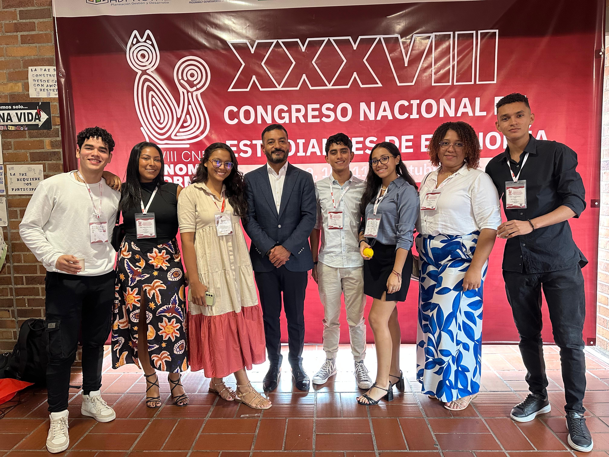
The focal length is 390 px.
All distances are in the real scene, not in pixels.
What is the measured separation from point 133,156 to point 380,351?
79.5 inches

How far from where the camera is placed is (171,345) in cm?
249

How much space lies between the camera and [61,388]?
7.63ft

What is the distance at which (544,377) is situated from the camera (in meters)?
2.47

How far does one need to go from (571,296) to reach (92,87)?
4.02 meters

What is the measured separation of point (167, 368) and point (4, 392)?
126 centimetres

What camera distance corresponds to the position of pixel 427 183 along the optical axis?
101 inches

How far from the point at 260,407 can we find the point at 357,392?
2.27 ft

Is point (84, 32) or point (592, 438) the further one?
point (84, 32)

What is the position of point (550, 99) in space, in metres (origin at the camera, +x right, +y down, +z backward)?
(2.11, -1.10, -3.38)

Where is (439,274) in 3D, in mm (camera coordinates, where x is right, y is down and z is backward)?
(841, 290, -2455)

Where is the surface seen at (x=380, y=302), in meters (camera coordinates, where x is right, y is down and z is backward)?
(0.49, 0.48, -2.54)

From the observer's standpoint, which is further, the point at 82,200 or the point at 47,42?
the point at 47,42

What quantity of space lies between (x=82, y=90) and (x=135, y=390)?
8.58 feet

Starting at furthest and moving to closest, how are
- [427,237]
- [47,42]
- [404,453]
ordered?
[47,42]
[427,237]
[404,453]

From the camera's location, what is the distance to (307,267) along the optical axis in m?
2.79

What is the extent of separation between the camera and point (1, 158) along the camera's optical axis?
3.24m

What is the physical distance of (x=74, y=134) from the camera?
355 centimetres

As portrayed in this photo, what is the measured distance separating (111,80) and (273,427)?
319 centimetres

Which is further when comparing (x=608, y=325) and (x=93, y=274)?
(x=608, y=325)

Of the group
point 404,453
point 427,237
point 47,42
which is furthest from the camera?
point 47,42

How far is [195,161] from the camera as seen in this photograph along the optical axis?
11.8 feet

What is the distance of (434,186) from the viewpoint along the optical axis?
2496 mm
